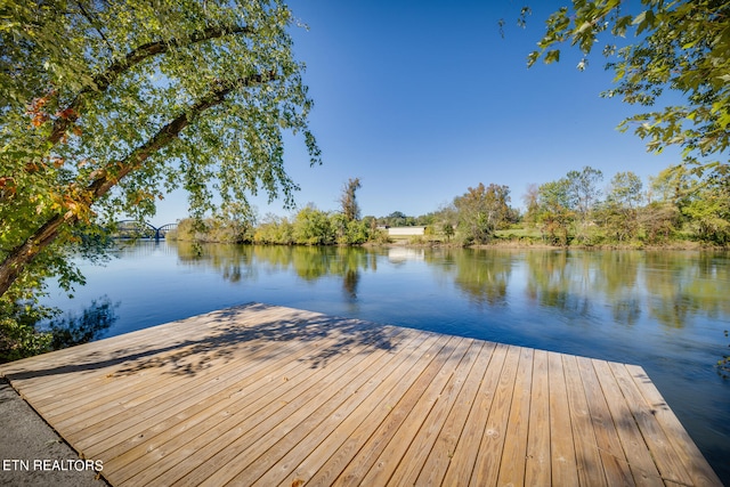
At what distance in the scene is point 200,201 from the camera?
4613 millimetres

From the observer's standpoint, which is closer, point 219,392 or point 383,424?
point 383,424

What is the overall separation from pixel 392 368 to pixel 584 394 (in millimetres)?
1990

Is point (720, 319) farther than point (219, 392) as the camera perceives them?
Yes

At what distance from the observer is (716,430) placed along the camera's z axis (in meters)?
3.96

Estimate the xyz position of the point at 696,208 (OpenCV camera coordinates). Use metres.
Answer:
(37.21, -3.97, 31.27)

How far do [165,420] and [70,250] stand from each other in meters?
8.21

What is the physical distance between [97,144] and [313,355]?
4.24 metres

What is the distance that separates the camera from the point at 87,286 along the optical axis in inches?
539

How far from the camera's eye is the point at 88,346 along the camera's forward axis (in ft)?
13.7

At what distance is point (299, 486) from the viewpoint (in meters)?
1.76

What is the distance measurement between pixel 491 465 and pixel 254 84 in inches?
208

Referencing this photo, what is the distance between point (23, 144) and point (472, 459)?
4.93 m

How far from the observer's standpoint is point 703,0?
2.39m

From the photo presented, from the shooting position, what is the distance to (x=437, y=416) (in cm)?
248

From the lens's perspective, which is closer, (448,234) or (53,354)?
(53,354)

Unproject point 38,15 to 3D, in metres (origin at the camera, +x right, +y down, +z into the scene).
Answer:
(-2.85, -1.99, 2.43)

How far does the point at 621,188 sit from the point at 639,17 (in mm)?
47332

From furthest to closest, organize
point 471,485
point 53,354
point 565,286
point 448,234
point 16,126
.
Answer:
1. point 448,234
2. point 565,286
3. point 53,354
4. point 16,126
5. point 471,485

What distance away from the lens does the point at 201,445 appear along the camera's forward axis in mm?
2119

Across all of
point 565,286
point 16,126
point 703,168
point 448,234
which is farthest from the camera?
point 448,234

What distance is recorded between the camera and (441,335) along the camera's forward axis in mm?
4621

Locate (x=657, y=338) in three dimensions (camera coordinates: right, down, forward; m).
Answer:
(7.56, 2.45, 7.20)
